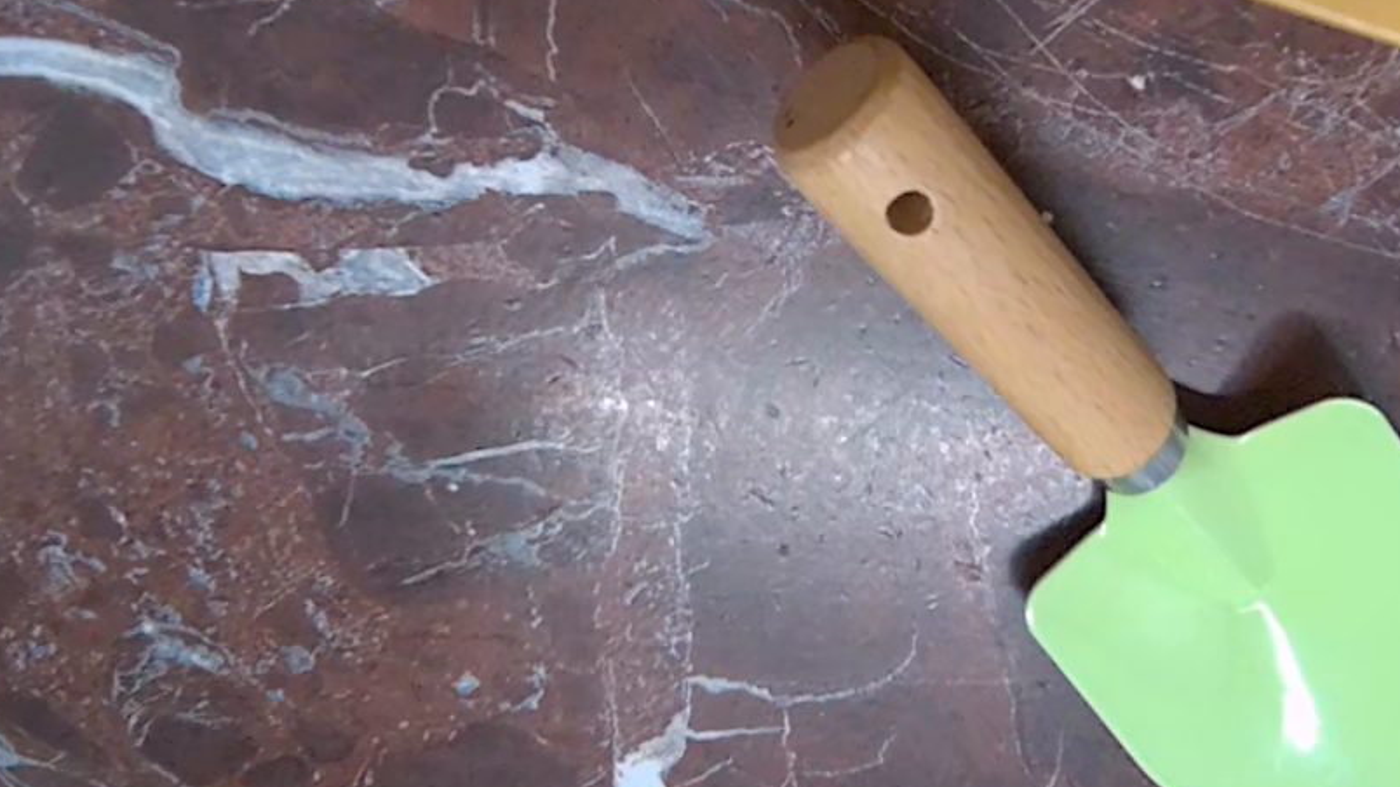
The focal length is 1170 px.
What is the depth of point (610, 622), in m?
0.215
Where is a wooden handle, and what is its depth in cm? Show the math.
Position in the image: (881, 150)
Opposite edges: (920, 314), (1039, 215)
Span in pixels = sqrt((1039 - 920)^2 + (314 - 215)^2) = 155 px
Physical span ≈ 2.1 cm
Depth = focal length * physical span / span in pixels = 1170 * 2.1 / 155 = 15.9 cm
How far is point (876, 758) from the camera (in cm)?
23.0
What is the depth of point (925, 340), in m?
0.202
